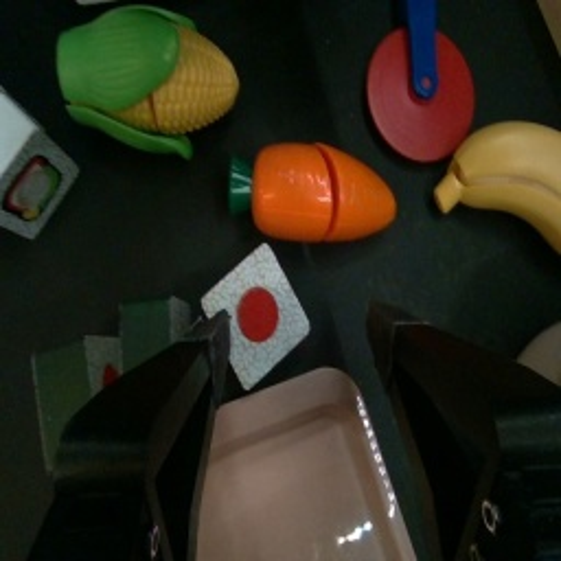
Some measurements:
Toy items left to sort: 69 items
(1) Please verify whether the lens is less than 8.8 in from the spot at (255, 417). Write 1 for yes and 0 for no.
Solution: 1
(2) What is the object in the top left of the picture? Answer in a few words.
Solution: A toy ear of corn
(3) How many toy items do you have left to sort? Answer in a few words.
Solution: 69 items
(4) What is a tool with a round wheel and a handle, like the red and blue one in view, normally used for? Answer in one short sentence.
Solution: It is normally used for cutting pizza into slices.
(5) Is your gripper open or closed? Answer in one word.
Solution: Open
